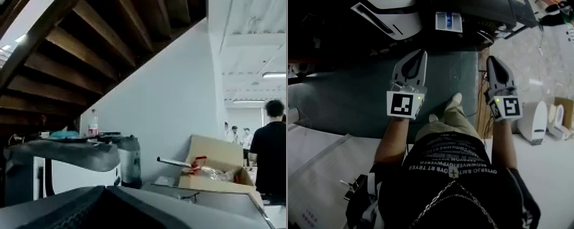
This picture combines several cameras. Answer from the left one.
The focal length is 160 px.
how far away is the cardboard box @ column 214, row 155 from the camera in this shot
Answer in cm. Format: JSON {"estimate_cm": 164.9}
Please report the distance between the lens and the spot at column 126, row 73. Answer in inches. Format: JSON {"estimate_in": 78.4}
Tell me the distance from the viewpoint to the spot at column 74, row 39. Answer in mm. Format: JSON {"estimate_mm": 1172}
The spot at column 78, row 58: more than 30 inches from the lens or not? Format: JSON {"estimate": true}
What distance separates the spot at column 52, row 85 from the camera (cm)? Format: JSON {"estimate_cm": 147.2}
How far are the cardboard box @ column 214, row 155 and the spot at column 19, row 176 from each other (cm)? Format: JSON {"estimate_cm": 168.7}
